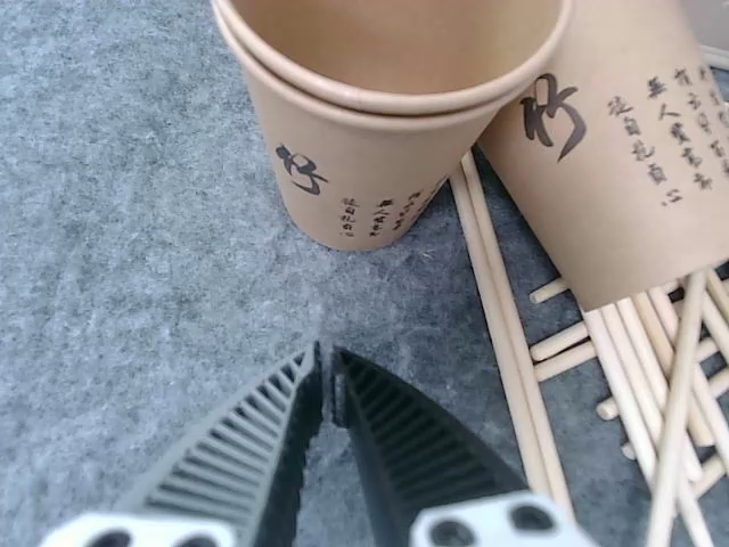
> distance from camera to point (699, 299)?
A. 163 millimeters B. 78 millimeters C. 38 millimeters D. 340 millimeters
A.
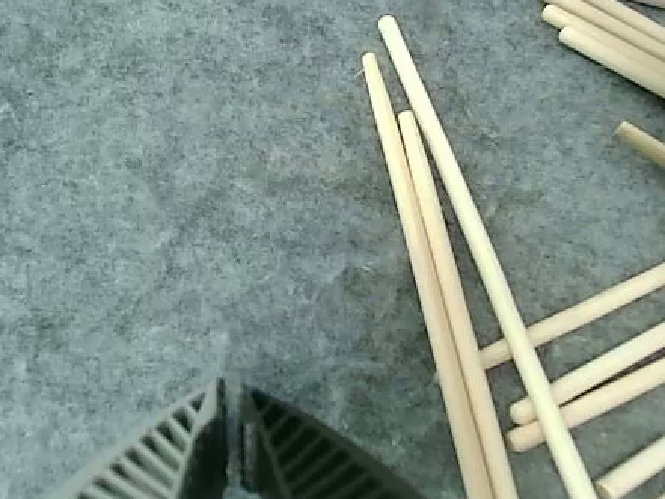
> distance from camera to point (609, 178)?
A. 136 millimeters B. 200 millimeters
B.
